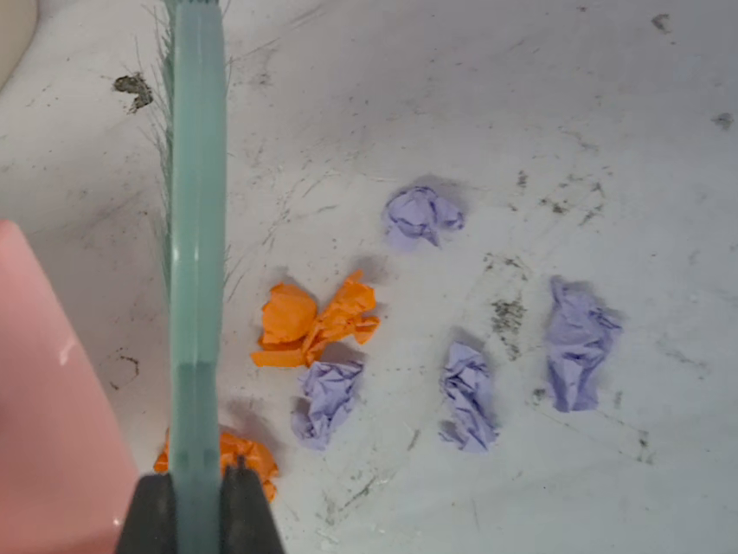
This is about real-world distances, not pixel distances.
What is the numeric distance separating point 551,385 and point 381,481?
0.094 m

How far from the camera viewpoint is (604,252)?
34.3 centimetres

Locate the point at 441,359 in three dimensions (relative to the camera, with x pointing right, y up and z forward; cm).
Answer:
(3.2, -3.7, 33.9)

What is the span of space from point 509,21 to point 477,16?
17 mm

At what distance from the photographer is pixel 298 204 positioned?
0.348 metres

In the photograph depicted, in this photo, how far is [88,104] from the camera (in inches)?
13.96

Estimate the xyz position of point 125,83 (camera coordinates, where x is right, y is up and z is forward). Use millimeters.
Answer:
(-160, 120, 355)

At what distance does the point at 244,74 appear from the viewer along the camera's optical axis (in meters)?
0.355

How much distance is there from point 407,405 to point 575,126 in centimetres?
16.5

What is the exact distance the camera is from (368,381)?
0.339 m

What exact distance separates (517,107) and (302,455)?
213 mm

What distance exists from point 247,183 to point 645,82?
217 mm

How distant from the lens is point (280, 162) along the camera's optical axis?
350 mm

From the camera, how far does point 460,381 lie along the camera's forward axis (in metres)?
0.326

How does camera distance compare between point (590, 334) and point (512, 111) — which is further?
point (512, 111)

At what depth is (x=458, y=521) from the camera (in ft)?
1.086

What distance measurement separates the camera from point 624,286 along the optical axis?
1.120 feet

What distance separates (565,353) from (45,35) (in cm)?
36.9

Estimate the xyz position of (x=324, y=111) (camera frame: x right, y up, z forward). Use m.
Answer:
(-0.027, 0.094, 0.352)
